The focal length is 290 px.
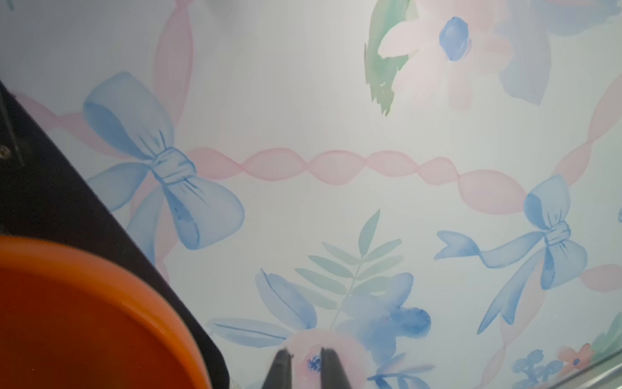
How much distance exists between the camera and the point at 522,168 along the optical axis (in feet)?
0.967

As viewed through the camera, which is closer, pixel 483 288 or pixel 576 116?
pixel 576 116

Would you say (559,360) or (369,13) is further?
(559,360)

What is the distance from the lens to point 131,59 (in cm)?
20.9

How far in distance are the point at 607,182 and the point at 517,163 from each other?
0.122 m

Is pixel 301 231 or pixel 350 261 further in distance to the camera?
pixel 350 261

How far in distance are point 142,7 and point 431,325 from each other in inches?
15.53

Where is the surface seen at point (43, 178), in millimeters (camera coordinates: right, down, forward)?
(-123, -7, 132)

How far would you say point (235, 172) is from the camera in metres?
0.246

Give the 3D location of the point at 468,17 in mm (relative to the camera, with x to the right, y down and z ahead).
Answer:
(130, -136, 241)

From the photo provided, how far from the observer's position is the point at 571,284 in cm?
35.6

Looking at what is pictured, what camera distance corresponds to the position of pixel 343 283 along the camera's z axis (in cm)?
29.9

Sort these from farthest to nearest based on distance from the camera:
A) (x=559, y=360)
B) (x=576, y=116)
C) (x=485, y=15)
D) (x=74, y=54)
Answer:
(x=559, y=360)
(x=576, y=116)
(x=485, y=15)
(x=74, y=54)

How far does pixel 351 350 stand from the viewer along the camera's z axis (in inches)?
12.96

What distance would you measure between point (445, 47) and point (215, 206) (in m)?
0.233

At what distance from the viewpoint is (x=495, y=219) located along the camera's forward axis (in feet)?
1.011

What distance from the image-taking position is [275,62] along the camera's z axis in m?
0.226

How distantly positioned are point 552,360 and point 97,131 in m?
0.585

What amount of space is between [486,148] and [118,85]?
319 millimetres

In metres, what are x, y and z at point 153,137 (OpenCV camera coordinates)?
(-0.123, -0.041, 0.227)

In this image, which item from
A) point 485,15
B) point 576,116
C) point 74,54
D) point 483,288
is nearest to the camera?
point 74,54

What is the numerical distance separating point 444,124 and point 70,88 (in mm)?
300

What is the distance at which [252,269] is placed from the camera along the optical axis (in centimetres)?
27.5
